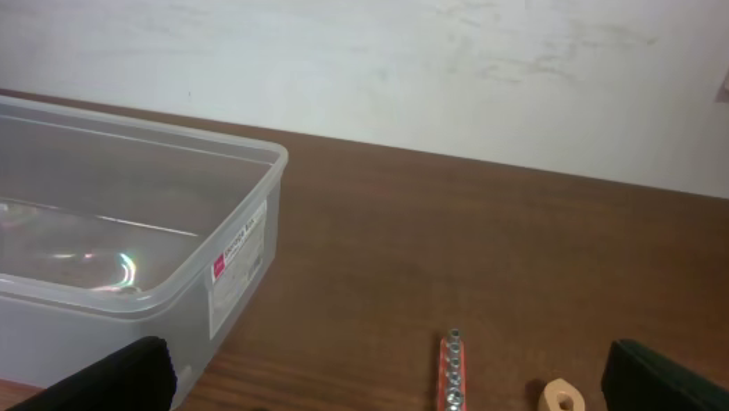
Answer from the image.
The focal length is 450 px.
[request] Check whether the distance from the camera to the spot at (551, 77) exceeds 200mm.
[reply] yes
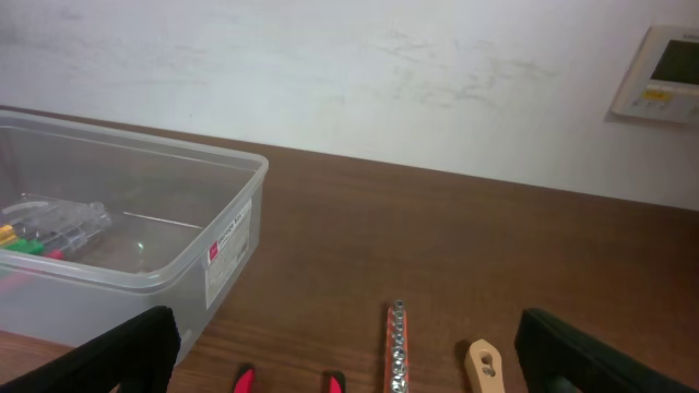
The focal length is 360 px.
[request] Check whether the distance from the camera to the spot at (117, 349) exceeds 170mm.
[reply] no
